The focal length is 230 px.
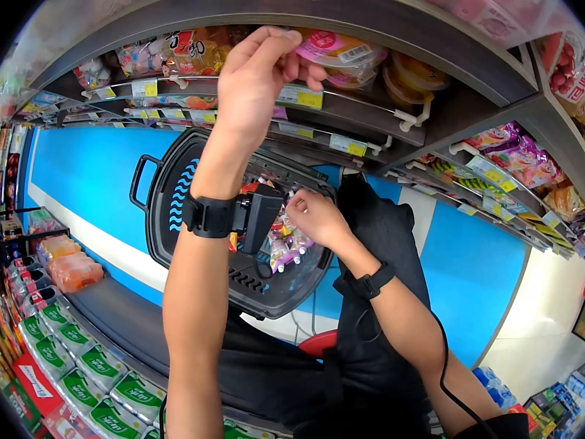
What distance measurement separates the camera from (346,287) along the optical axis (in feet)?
1.112

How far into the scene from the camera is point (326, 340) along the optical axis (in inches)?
18.35

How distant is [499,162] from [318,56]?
0.341 meters

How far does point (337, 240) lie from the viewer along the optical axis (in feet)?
1.017

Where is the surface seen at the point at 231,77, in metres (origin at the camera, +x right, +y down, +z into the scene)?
(-0.047, -0.105, 0.139)

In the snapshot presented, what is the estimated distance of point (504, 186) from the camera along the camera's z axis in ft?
0.904

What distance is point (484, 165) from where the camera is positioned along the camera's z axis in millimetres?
266

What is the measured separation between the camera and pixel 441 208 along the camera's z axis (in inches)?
29.39

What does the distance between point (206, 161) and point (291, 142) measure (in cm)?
58.3

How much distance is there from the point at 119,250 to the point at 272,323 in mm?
848

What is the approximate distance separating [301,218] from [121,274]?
1.126 meters

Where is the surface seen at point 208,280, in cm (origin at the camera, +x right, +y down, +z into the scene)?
(-8.2, 5.8, 20.2)

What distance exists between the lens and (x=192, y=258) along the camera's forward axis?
0.638 ft

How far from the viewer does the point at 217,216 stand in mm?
189

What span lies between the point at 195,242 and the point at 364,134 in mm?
405

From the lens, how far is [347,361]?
365 mm

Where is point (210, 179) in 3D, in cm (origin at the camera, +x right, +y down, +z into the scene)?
(-6.8, -3.3, 17.5)
